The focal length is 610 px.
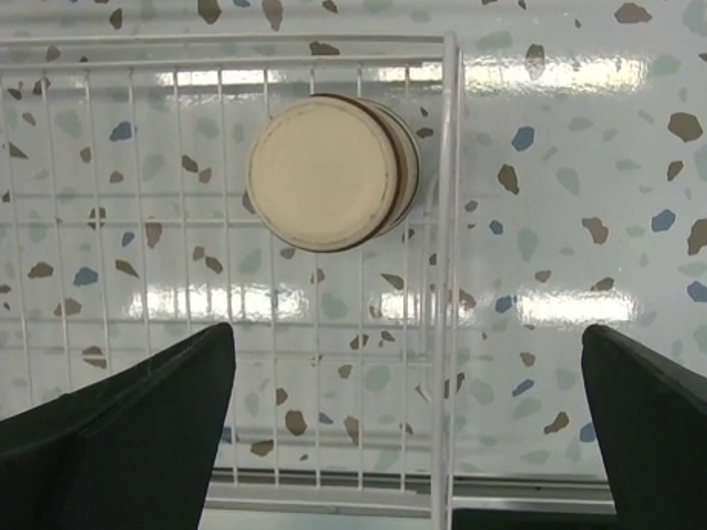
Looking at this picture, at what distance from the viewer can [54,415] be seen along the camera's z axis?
0.312ft

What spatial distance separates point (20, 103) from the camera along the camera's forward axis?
41.4 centimetres

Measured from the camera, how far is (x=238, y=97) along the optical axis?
1.273 ft

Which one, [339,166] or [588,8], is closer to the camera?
[339,166]

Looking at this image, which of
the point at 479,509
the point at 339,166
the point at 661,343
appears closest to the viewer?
the point at 339,166

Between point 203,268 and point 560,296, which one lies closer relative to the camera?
point 560,296

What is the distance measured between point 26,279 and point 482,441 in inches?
13.03

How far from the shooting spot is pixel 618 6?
0.34 metres

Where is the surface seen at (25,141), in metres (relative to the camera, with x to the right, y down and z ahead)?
(-0.216, -0.081, 0.418)

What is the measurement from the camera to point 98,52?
400 millimetres

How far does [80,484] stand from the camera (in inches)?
3.44

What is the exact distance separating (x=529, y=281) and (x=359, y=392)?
13.5 centimetres

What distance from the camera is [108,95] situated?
15.86 inches

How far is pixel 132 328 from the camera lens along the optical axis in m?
0.43

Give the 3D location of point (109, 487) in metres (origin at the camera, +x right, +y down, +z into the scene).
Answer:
(-0.037, 0.034, 0.095)

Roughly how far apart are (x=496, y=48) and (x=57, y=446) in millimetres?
337

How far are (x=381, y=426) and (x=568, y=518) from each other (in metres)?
0.14

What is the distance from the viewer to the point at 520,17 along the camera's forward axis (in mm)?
350

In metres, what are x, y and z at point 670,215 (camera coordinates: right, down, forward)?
(0.195, -0.031, 0.353)

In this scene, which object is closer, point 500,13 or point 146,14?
point 500,13

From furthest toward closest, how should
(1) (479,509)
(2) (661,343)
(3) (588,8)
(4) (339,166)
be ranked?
(1) (479,509) > (2) (661,343) > (3) (588,8) > (4) (339,166)

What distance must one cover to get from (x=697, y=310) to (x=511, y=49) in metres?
0.20

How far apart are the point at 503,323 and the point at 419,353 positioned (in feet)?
0.19
